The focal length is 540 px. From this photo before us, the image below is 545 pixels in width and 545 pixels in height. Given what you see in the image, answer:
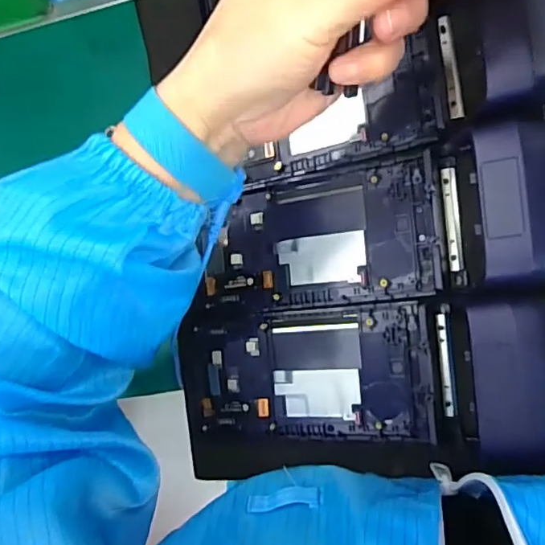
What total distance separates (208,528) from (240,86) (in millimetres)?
202

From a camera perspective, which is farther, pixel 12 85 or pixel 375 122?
pixel 12 85

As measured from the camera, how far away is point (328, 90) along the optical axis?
0.255 m

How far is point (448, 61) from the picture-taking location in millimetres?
312

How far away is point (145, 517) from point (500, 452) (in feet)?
0.694

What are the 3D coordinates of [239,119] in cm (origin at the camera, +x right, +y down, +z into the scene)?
(-1.4, -6.8, 24.6)

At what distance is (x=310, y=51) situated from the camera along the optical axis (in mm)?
223

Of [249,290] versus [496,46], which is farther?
[249,290]

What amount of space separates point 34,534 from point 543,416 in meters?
0.227

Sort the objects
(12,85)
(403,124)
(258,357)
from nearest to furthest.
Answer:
(403,124)
(258,357)
(12,85)

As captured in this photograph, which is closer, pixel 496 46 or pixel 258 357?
pixel 496 46

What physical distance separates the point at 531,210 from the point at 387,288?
0.093 m

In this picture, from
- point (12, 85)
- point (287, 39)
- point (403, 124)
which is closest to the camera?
point (287, 39)

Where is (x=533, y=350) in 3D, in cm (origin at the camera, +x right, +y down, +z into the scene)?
(12.4, 3.7, 25.1)

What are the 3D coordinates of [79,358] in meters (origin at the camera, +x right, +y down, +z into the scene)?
(-0.098, 0.044, 0.275)

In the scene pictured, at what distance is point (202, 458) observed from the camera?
0.370 m

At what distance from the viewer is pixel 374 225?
32.0 centimetres

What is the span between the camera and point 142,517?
1.064 ft

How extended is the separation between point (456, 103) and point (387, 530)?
23.0 cm

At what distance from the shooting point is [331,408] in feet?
1.077

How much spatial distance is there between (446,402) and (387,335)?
0.166ft

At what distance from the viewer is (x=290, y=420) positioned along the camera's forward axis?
1.110 feet

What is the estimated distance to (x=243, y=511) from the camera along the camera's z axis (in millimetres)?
276
